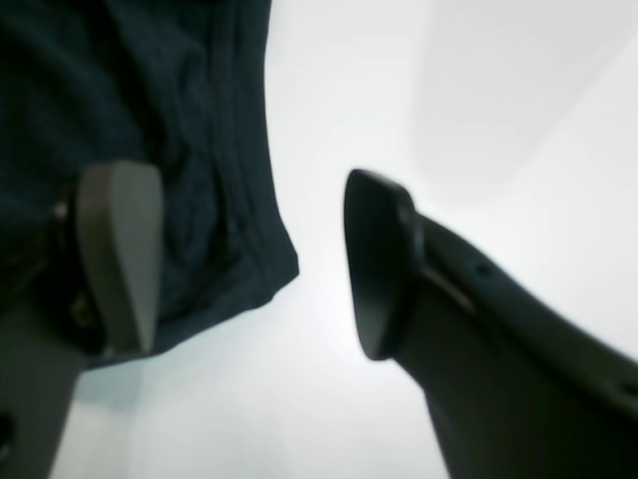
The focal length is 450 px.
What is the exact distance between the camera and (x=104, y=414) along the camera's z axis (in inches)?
5.92

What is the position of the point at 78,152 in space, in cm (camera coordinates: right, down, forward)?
(-8.6, -3.1, 15.0)

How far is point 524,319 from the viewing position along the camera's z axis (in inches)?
2.69

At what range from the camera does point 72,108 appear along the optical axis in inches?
6.09

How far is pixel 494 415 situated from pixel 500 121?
0.759ft

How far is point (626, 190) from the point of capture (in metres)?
0.304

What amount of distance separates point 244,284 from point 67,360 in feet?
0.269

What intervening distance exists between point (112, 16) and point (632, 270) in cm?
30.7

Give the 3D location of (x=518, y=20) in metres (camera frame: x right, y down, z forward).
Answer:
(0.119, -0.134, 0.294)

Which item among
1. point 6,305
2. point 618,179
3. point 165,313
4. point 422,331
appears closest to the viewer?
point 6,305

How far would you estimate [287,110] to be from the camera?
209 mm

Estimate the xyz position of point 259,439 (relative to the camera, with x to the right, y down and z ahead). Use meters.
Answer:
(-0.023, 0.077, 0.173)

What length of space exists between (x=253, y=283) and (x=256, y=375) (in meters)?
0.041

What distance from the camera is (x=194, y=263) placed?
6.24 inches

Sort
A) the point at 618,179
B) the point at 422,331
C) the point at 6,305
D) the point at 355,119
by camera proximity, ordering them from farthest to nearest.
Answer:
the point at 618,179
the point at 355,119
the point at 422,331
the point at 6,305

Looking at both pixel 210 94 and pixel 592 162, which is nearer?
pixel 210 94

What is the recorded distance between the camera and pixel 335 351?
0.195 meters

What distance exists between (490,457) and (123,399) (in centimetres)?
12.8

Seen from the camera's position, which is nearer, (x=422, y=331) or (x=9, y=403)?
(x=9, y=403)

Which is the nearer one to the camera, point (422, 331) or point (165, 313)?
point (422, 331)

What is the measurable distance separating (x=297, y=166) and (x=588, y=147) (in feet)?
0.635

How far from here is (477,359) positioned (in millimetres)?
73

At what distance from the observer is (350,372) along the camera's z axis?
0.642 ft
